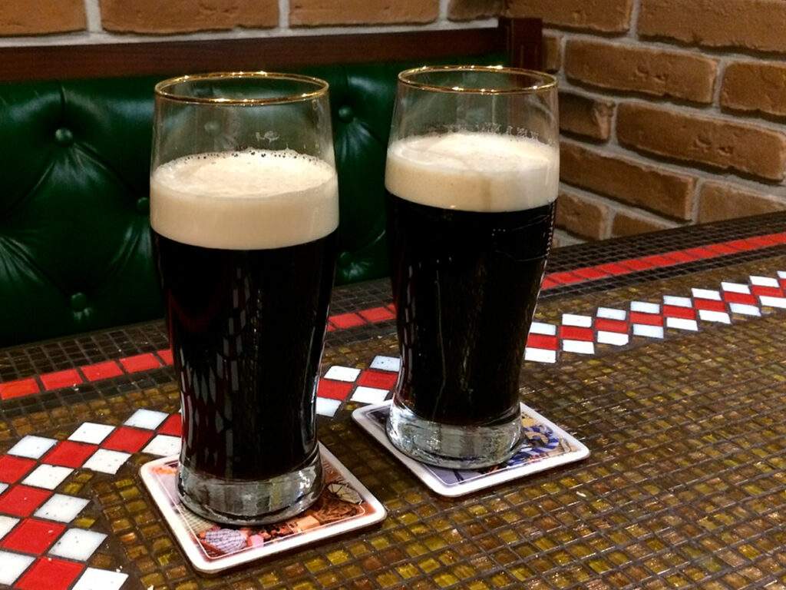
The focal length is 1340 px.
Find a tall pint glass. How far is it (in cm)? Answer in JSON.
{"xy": [244, 283], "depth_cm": 57.3}
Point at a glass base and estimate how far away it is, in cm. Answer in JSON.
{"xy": [252, 495], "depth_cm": 60.5}
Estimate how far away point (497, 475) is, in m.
0.64
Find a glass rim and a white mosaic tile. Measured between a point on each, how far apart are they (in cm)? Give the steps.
Glass rim: at (241, 74), depth ≈ 60.6 cm
White mosaic tile: at (77, 545), depth ≈ 58.5 cm
Gap across the image ≈ 22.0 cm
Depth gap = 60.6 - 58.5 = 2.1 cm
Distance = √(gap across the image² + depth gap²) = √(22.0² + 2.1²) = 22.1 cm
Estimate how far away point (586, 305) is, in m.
0.86
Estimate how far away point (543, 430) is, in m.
0.69
